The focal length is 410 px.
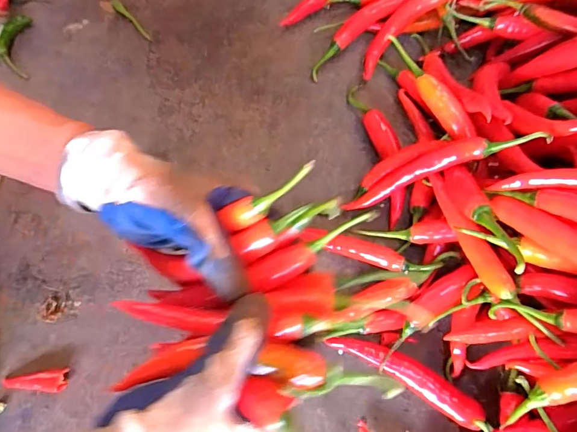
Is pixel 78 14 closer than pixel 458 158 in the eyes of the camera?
No

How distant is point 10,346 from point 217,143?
0.256 meters

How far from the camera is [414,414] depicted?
1.108 feet

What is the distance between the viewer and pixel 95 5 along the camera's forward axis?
1.520ft

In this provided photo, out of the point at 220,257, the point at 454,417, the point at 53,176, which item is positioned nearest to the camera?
the point at 220,257

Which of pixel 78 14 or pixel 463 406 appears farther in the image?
pixel 78 14

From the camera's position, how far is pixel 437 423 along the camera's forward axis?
0.336 meters

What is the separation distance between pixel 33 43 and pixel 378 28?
1.236 feet

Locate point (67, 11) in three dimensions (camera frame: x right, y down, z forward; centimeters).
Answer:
(-25.0, -23.2, 46.5)

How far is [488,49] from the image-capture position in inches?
17.31

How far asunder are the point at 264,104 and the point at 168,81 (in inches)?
4.17

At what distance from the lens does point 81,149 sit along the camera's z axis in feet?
0.863

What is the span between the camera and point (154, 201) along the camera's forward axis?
251mm

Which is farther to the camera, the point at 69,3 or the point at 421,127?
the point at 69,3

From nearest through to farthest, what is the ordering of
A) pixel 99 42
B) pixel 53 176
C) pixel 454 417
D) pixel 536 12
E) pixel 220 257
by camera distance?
pixel 220 257
pixel 53 176
pixel 454 417
pixel 536 12
pixel 99 42

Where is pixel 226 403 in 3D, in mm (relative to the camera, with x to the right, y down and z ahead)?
(-31, 96, 210)

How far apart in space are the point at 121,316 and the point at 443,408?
0.281m

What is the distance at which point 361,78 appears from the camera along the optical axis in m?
0.430

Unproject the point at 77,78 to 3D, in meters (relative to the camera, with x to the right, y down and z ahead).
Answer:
(-0.225, -0.146, 0.438)

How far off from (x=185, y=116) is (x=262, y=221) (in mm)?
212

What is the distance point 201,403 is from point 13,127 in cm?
21.2

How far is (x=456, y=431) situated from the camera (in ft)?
1.098

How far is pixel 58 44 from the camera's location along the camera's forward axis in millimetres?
448
